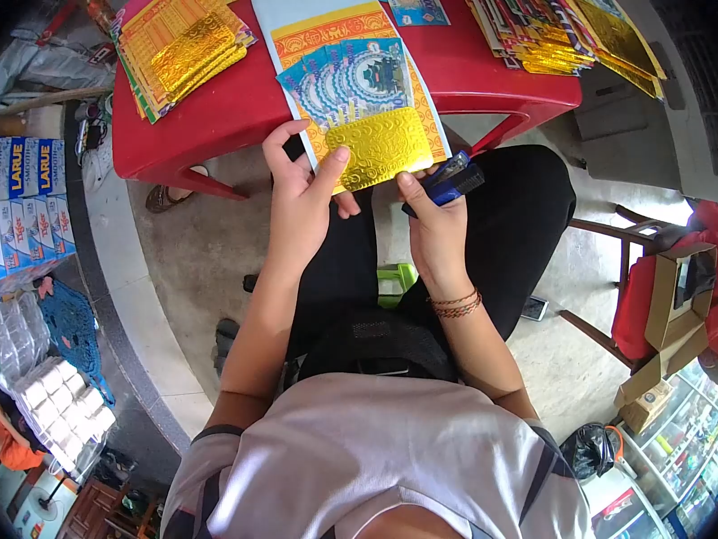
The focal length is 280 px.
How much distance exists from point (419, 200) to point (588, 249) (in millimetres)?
983

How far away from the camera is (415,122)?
24.0 cm

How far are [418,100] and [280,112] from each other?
0.136 metres

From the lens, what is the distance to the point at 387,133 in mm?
244

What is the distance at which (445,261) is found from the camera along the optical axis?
0.270m

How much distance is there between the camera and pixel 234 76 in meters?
0.217

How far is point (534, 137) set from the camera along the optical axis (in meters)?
0.690

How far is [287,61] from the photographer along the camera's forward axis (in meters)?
0.216

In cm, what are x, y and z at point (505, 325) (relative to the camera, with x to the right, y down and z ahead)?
(21.1, 8.0, 35.3)

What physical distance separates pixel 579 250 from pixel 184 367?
1.575 meters

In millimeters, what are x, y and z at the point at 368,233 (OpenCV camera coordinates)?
(14, -49, 380)

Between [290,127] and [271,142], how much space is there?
2.5 cm

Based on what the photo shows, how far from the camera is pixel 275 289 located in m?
0.251

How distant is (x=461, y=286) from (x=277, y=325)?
19.8 cm

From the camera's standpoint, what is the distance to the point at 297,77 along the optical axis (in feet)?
0.722

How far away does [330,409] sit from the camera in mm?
201

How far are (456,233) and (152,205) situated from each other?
2.876 feet

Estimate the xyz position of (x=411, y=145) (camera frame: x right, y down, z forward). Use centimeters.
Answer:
(5.1, -12.1, 24.8)
